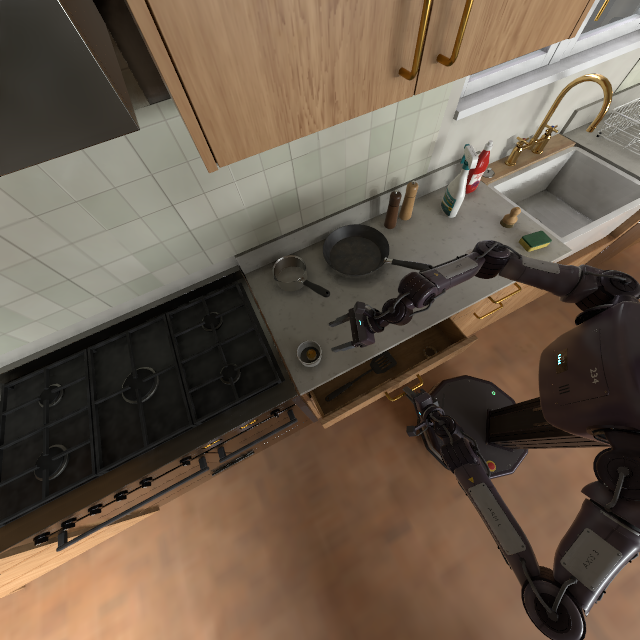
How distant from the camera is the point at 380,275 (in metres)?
1.09

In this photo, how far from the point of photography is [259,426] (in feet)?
3.38

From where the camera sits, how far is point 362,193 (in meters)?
1.11

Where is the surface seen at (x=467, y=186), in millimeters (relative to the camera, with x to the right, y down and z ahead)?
(694, -629, 1232)

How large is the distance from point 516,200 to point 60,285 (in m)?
2.16

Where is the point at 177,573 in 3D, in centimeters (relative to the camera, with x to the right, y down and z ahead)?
(-76.9, 136.7, 141.1)

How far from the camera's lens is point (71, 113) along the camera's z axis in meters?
0.27

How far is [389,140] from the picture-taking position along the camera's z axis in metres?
0.96

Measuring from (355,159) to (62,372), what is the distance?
137.1cm

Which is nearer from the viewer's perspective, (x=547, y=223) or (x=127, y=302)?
(x=127, y=302)

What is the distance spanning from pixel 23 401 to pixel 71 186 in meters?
0.85

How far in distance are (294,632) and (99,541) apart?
3.576ft

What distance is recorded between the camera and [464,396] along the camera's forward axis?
4.791 feet

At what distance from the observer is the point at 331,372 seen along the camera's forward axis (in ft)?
3.02

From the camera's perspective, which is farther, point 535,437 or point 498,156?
point 498,156

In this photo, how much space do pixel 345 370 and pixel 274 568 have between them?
127.9cm

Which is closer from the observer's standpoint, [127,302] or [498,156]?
[127,302]

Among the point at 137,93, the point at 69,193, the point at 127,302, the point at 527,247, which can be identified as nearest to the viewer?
the point at 137,93

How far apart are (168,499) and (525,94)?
2.56m

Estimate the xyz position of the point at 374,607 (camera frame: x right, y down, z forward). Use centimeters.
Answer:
(26.9, 142.1, 129.3)

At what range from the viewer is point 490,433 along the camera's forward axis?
1.34 metres

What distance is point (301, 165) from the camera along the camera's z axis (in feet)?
2.90

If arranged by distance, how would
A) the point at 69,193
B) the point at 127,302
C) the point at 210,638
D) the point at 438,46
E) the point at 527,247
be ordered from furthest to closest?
the point at 210,638 > the point at 527,247 > the point at 127,302 > the point at 69,193 > the point at 438,46
